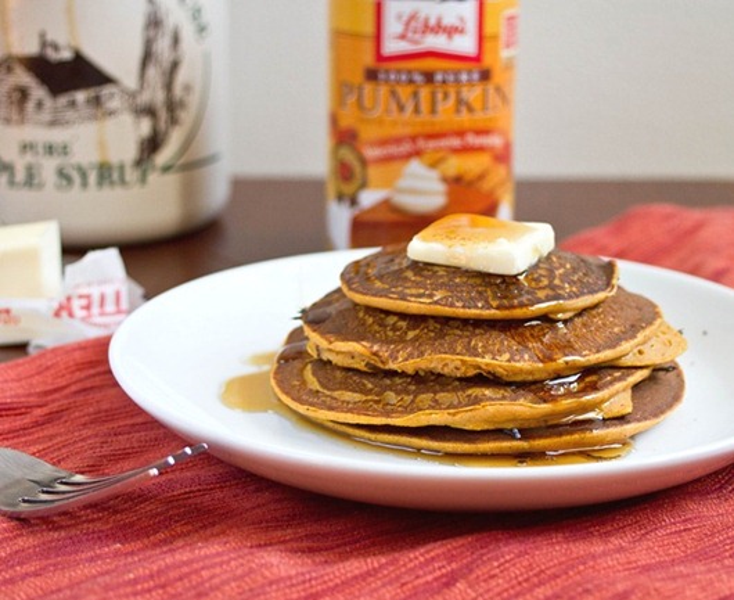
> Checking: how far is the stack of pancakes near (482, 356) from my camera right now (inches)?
22.0 in
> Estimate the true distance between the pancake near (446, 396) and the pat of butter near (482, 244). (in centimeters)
5.8 cm
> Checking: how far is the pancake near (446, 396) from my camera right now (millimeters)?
557 mm
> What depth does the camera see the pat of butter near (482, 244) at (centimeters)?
58.7 cm
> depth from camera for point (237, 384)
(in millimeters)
623 mm
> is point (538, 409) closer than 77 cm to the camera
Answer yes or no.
yes
